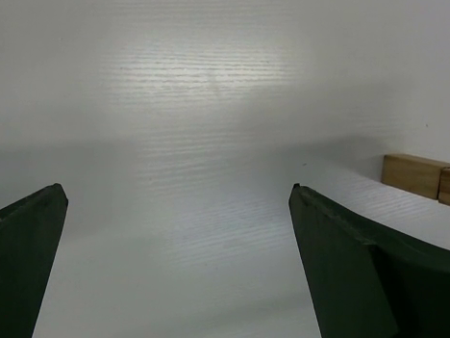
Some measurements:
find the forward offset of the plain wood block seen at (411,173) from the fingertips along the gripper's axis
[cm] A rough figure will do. 12
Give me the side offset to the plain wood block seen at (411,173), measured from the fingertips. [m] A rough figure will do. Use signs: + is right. 0.21
